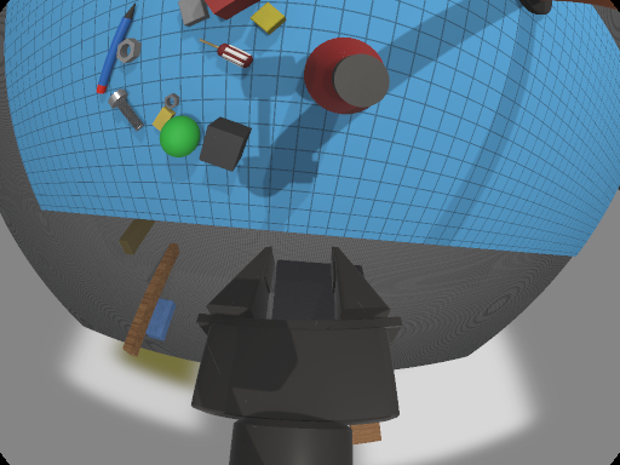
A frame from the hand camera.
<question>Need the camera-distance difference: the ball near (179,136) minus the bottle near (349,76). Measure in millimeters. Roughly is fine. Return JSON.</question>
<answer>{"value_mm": 137}</answer>
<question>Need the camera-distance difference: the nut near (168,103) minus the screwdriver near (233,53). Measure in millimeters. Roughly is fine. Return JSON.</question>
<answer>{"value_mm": 41}</answer>
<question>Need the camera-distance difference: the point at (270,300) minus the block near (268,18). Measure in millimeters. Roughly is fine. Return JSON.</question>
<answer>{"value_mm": 1994}</answer>
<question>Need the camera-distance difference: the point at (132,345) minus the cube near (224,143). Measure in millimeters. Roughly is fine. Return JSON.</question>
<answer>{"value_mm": 744}</answer>
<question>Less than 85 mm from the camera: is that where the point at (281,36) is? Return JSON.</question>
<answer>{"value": false}</answer>
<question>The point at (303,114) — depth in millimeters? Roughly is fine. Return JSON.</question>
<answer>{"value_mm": 281}</answer>
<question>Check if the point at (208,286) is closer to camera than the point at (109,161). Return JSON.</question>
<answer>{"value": false}</answer>
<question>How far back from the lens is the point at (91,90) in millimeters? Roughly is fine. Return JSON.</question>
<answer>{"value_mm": 211}</answer>
